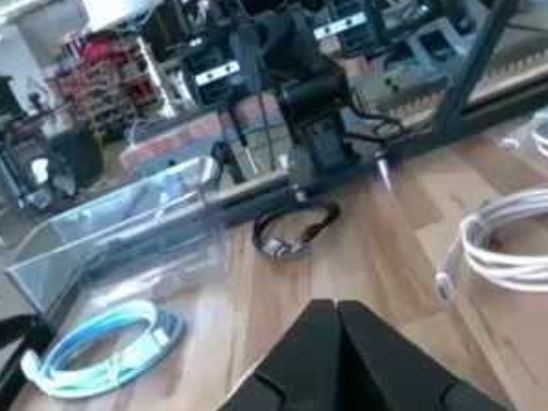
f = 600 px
I'm trying to figure out if the spot at pixel (x=189, y=270) or the spot at pixel (x=390, y=128) is closer to the camera. Which? -> The spot at pixel (x=189, y=270)
The spot at pixel (x=336, y=185) and the spot at pixel (x=519, y=336): which one is nearer to the camera? -> The spot at pixel (x=519, y=336)
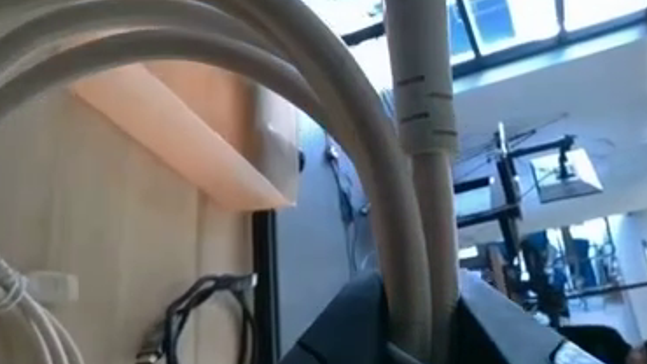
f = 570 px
I'm trying to figure out if the spot at pixel (x=604, y=69) or the spot at pixel (x=210, y=231) is closer to the camera. Which? -> The spot at pixel (x=210, y=231)
The spot at pixel (x=448, y=350) and the spot at pixel (x=111, y=256): which one is nearer to the camera? -> The spot at pixel (x=448, y=350)
